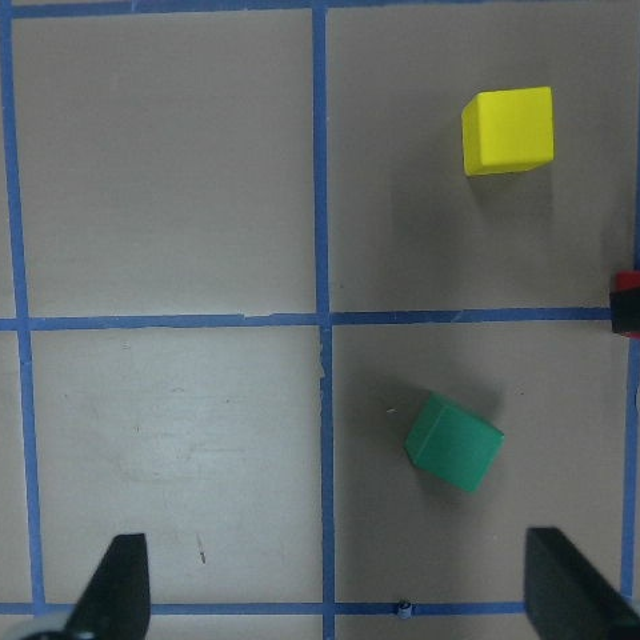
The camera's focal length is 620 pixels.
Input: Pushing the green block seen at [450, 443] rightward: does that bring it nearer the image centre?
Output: no
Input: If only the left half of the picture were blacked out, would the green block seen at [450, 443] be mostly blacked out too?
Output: no
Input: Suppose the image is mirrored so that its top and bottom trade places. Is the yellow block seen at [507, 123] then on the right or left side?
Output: right
